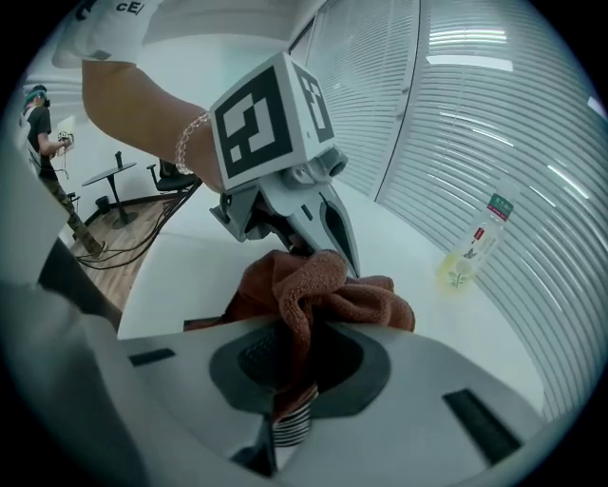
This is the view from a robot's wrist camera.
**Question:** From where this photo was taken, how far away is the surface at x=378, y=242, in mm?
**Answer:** 266

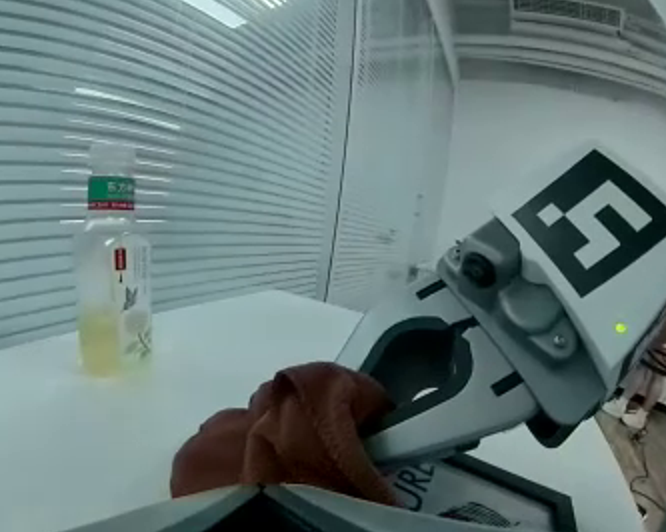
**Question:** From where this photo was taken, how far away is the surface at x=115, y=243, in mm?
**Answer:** 204

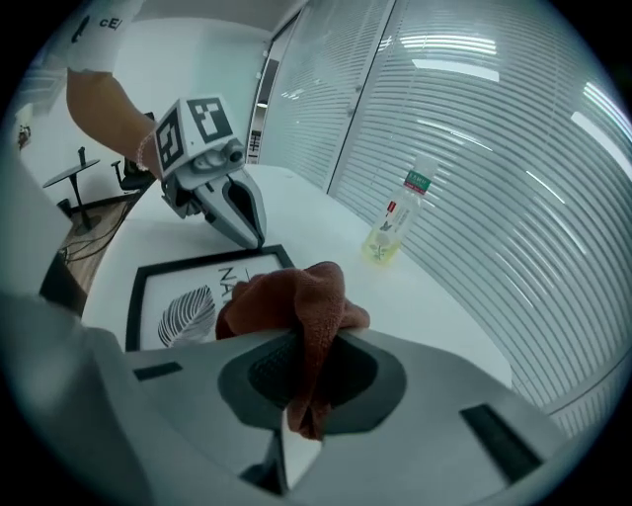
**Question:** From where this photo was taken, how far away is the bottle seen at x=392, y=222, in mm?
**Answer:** 238

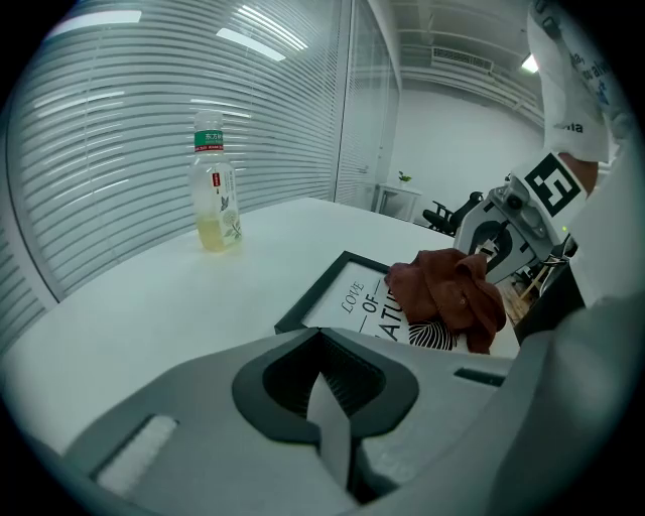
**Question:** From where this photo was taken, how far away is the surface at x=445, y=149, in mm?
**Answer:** 1953

